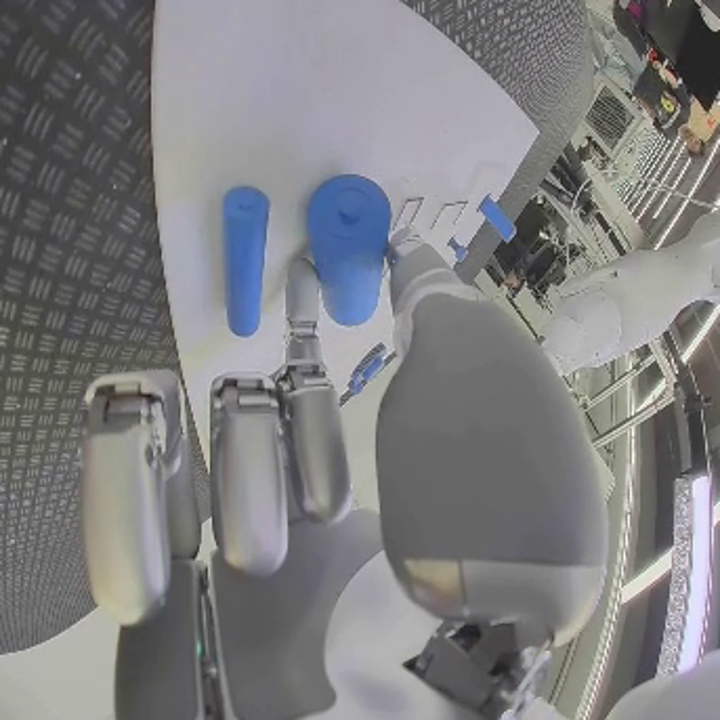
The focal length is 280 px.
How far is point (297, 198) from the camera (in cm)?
10.2
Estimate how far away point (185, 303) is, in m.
0.10
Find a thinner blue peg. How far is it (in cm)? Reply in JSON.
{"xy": [244, 259], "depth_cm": 8.3}
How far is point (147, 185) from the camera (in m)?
0.06
